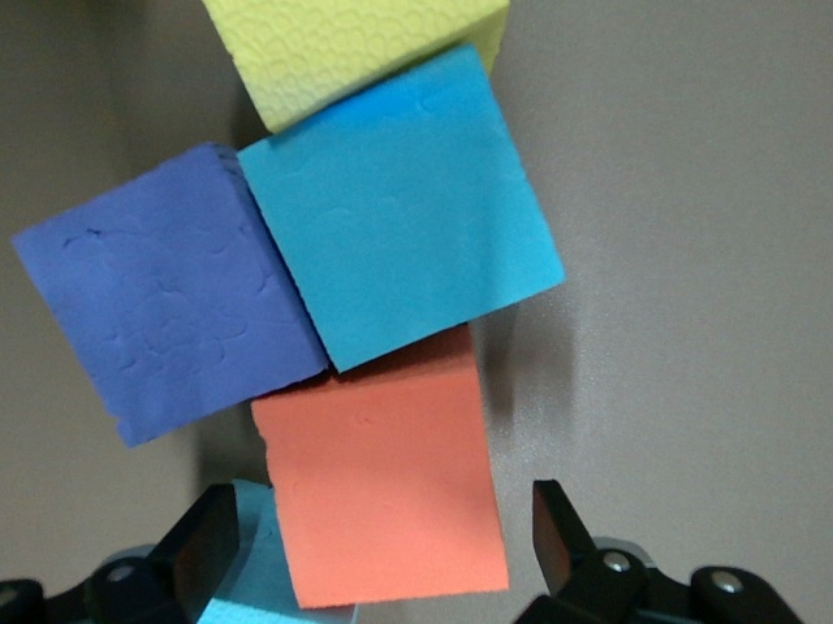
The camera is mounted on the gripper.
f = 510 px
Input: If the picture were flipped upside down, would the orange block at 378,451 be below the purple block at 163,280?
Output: no
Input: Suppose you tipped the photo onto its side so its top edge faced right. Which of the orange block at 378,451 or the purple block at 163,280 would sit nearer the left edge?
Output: the orange block
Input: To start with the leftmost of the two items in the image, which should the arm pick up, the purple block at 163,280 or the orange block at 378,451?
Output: the purple block
